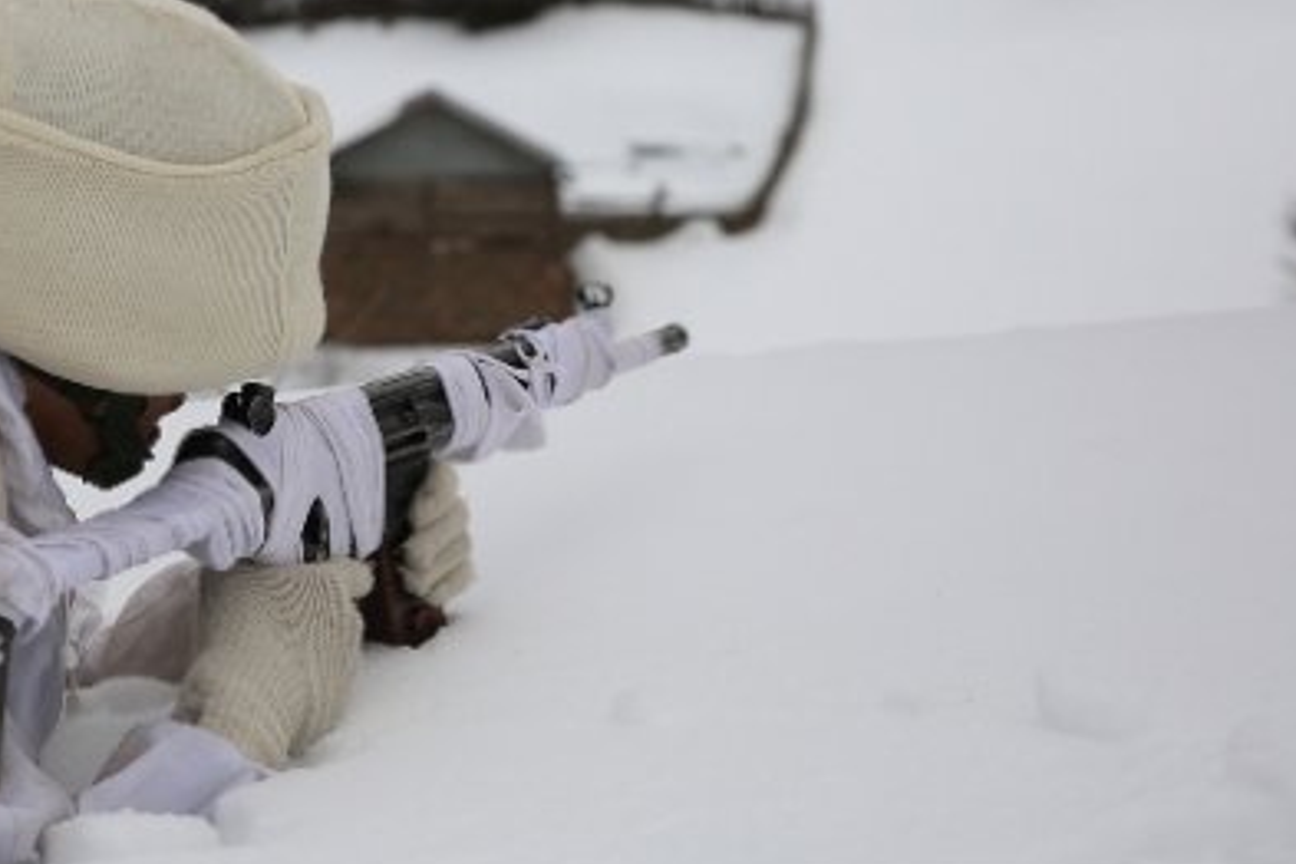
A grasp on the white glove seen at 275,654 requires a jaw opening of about 0.11 m.
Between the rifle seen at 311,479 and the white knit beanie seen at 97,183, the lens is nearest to the white knit beanie.
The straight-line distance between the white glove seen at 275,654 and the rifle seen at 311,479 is 0.12 m.
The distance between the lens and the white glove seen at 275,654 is 1.57 m.
